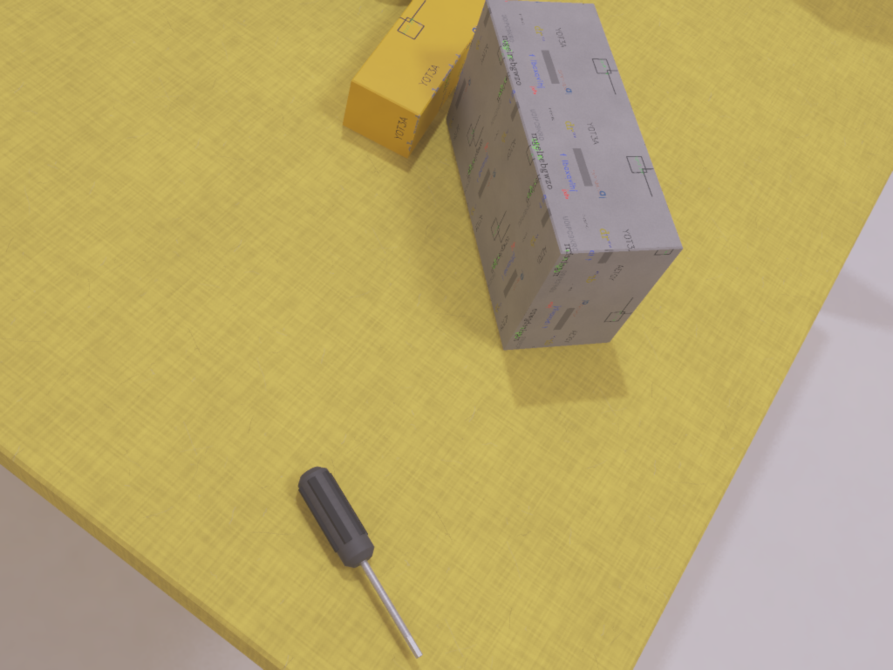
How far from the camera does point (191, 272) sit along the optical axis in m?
0.497

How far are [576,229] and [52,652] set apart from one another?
2.608 feet

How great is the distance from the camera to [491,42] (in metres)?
0.504

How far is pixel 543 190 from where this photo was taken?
45.1cm

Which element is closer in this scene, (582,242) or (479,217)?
(582,242)

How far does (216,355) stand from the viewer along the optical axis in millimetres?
477

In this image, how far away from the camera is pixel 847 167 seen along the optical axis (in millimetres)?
653

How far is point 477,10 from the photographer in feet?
1.924

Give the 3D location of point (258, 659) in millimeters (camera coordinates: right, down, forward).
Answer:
(-85, 146, 426)

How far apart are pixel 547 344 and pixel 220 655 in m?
0.659

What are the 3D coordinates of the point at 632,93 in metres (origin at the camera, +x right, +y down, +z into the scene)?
(0.126, -0.163, 0.639)

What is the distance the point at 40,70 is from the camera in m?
0.538

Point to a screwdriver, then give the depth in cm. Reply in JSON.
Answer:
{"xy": [346, 534], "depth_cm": 43.0}

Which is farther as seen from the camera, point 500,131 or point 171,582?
point 500,131

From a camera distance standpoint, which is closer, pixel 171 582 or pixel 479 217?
pixel 171 582

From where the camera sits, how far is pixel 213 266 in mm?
502

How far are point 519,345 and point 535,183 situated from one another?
0.316 ft

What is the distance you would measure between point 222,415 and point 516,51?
239 millimetres
